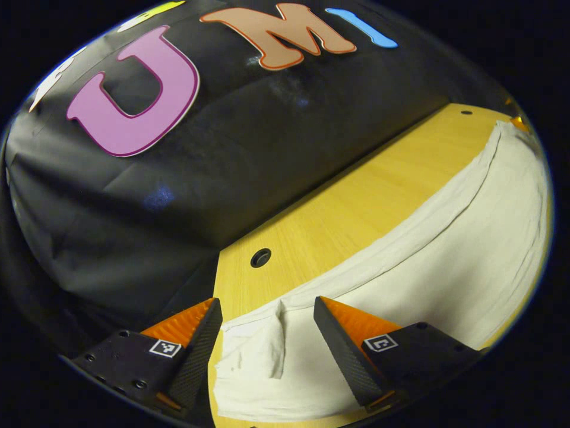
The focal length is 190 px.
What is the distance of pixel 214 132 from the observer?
318 mm

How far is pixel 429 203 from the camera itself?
235 millimetres

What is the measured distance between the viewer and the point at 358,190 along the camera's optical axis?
394 mm

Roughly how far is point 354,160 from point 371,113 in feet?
0.53

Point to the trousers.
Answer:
(440, 261)

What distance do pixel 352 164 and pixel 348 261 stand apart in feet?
1.09

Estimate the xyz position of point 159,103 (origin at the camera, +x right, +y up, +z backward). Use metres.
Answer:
(-0.224, 0.235, -0.236)

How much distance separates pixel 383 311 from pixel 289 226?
0.30m

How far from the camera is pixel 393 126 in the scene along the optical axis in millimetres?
437

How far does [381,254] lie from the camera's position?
22.5 centimetres

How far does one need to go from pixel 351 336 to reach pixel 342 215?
30.2 centimetres

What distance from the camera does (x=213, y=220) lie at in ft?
1.46

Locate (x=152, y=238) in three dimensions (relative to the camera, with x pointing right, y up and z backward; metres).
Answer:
(-0.325, -0.068, -0.385)

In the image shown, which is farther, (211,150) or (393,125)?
(393,125)

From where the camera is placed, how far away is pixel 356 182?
0.42 meters

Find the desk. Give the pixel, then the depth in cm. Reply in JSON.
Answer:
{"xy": [339, 208], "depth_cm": 38.5}

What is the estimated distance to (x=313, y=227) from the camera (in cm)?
38.0

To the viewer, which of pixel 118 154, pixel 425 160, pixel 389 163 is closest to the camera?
pixel 118 154
